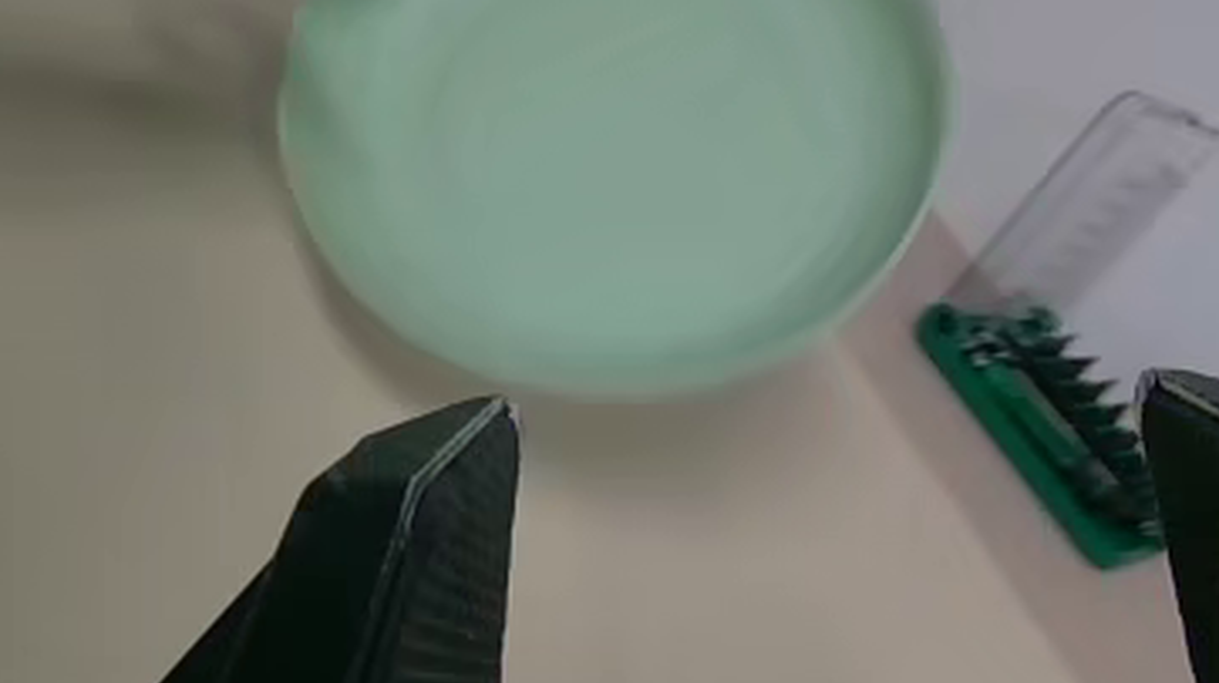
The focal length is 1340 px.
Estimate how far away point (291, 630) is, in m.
0.068
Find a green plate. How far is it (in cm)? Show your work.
Position in the image: (614, 146)
Edge pixels: (281, 114), (951, 114)
Apparent span = 951 - 281 = 670 px
True span ≈ 20.0 cm
Distance = focal length * true span / apparent span = 1340 * 20.0 / 670 = 40.0 cm
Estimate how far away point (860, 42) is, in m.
0.416
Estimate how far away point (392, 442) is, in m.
0.084
